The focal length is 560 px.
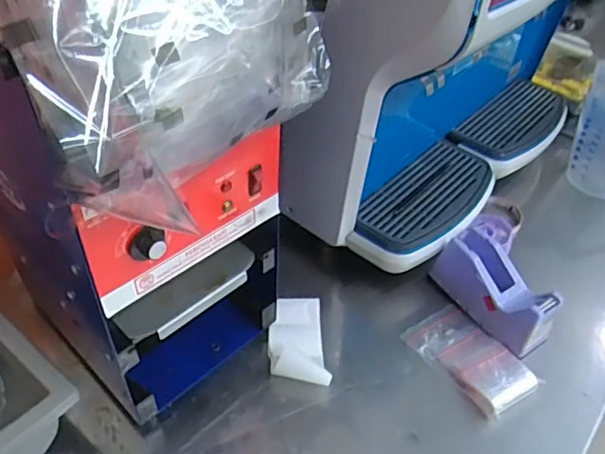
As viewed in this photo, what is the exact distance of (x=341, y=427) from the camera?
62.6 centimetres

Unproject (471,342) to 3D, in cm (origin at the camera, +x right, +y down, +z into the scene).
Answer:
(21.0, 14.4, 69.6)

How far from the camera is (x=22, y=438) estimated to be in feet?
1.699

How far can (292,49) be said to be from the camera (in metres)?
0.370

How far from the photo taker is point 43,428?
53.1 centimetres

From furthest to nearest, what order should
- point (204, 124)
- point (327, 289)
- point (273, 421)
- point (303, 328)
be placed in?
point (327, 289)
point (303, 328)
point (273, 421)
point (204, 124)

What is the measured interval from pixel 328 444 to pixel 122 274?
0.307 meters

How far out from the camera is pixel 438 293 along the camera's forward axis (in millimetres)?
752

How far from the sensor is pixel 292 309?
28.23 inches

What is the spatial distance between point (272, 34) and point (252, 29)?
2.0 cm

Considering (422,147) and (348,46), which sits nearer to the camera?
(348,46)

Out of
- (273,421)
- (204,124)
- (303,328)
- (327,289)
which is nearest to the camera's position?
(204,124)

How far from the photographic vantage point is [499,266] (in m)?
0.712

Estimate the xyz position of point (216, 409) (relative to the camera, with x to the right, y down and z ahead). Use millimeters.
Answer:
(-96, 204, 623)

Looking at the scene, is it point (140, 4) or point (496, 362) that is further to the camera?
point (496, 362)

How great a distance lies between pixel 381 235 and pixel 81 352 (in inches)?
15.30

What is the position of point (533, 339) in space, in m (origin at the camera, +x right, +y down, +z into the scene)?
(0.275, 0.134, 0.666)

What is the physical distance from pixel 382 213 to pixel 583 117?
560 millimetres

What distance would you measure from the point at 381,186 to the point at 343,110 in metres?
0.210

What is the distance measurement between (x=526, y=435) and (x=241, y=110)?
49.0 centimetres

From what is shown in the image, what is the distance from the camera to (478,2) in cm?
46.5

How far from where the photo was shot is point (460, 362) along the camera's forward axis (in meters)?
0.668

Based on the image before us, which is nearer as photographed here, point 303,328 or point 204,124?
point 204,124
